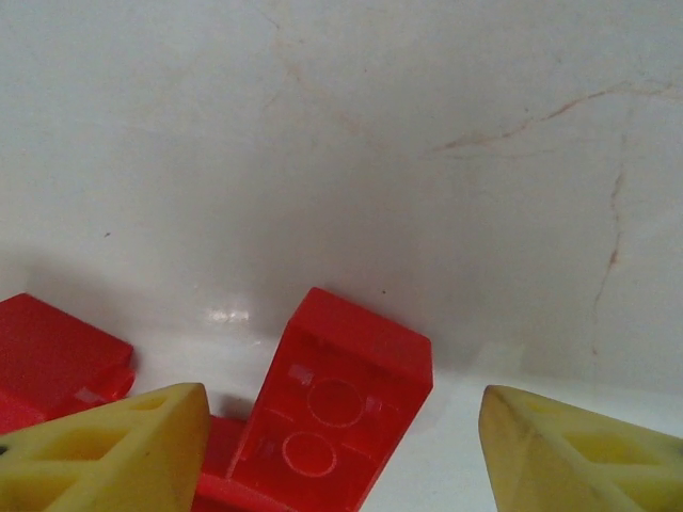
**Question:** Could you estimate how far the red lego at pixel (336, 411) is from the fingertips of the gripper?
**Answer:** 4 mm.

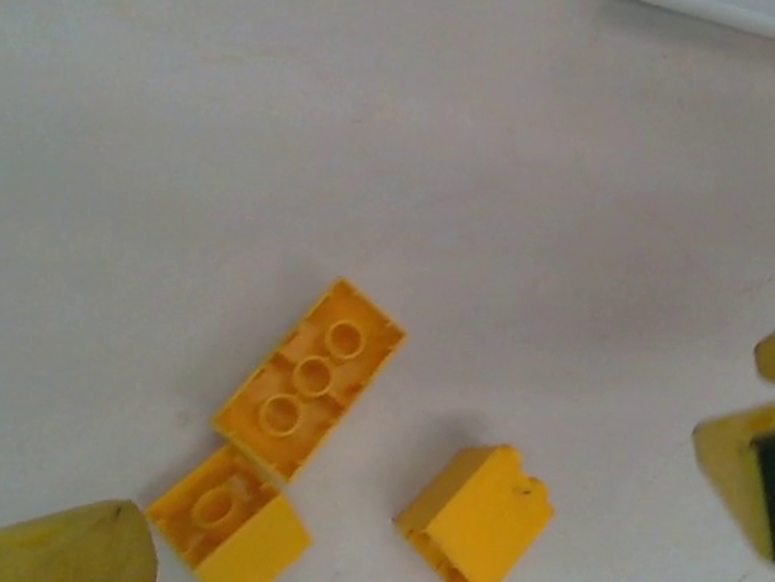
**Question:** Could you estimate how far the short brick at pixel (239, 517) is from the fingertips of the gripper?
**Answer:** 142 mm.

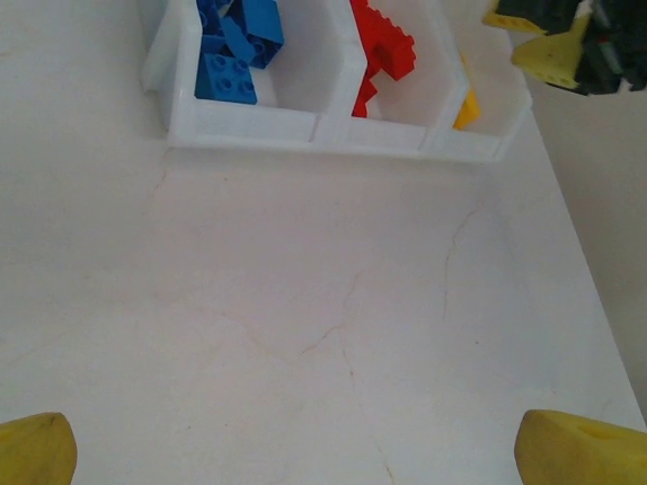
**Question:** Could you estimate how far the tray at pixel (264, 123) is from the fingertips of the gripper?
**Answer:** 234 mm.

